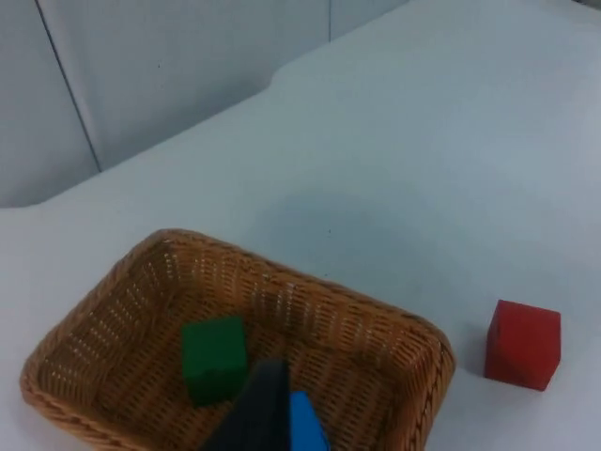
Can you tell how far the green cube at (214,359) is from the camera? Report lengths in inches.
17.4
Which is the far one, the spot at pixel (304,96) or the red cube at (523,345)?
spot at pixel (304,96)
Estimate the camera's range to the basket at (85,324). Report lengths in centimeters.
47.8
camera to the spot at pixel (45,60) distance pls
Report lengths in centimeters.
60.8
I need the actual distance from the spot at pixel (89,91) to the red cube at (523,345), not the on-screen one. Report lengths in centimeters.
52.9
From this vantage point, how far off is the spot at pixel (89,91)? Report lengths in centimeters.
66.4
